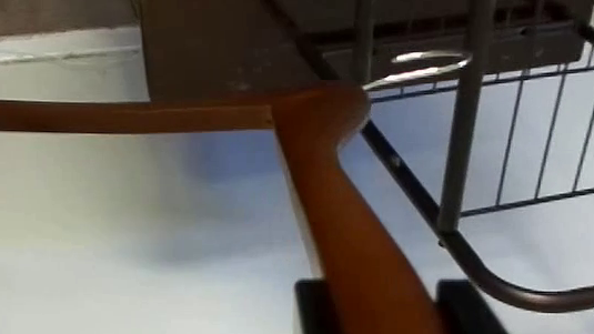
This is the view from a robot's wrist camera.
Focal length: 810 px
Of point 326,294 and point 59,53, the one with the larger depth is point 59,53.
Between point 59,53 and point 34,142, the distance is 319 mm.
Between point 465,58 and point 34,142, the greater distance from the camera belongs to point 34,142.
Point 170,179 lies at roughly 1177 mm from the camera.
Point 146,290 lies at roughly 973 mm from the camera.
Measured from the camera, point 375,199 is 1121 mm away.
